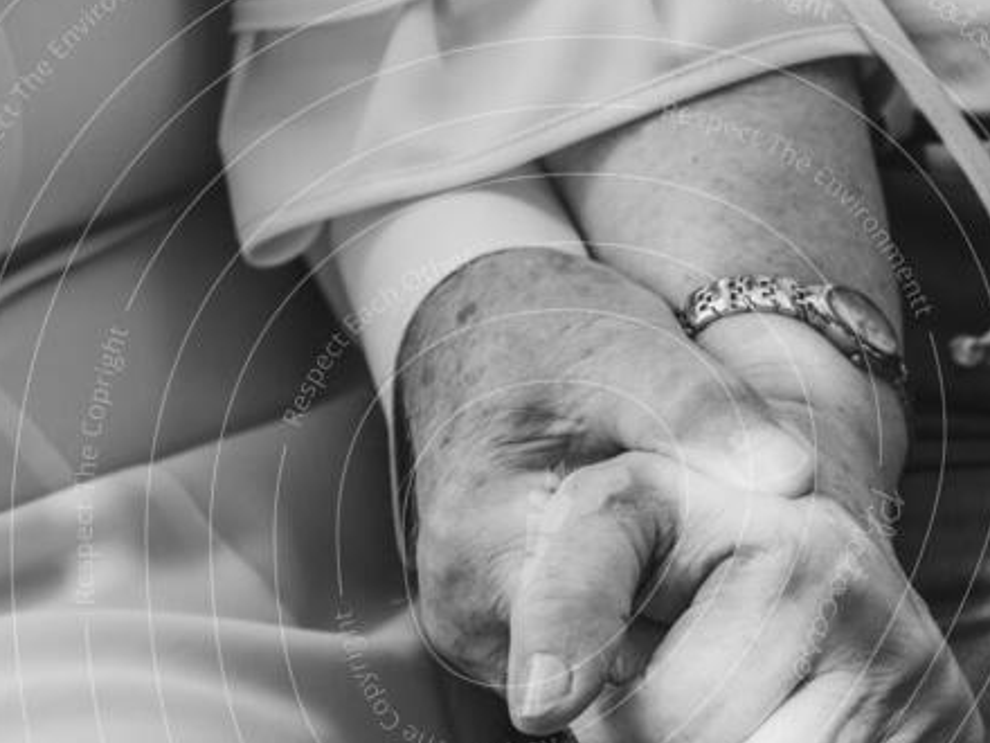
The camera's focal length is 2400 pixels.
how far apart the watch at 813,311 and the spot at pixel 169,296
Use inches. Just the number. 7.0
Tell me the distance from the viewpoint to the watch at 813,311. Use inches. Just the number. 26.1
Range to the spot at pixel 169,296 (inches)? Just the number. 26.3
